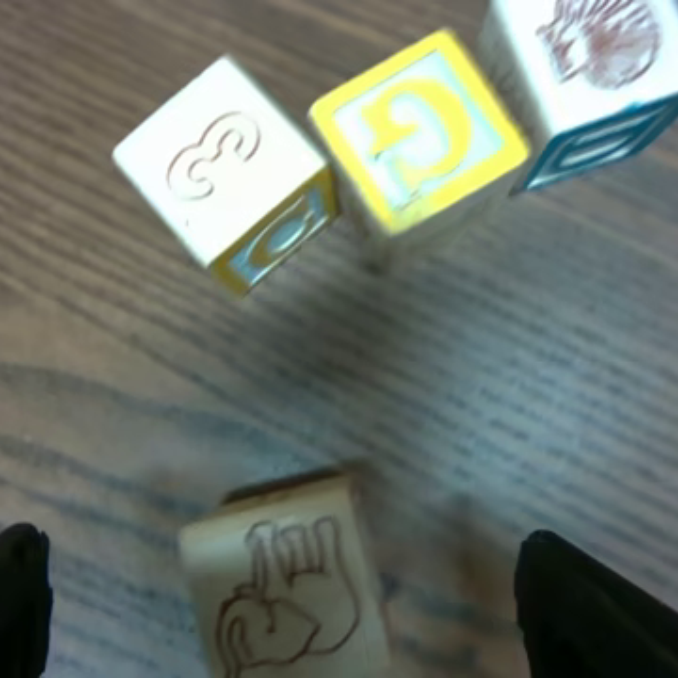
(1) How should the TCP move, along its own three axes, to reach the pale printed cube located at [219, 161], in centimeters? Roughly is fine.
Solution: Left 1 centimeter, up 5 centimeters, forward 4 centimeters.
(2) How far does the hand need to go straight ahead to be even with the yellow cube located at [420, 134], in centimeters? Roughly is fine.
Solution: About 4 centimeters.
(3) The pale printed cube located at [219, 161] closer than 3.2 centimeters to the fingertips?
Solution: No.
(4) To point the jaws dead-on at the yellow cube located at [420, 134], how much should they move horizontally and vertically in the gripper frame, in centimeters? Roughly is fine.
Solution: You'd move 2 centimeters right and 6 centimeters up.
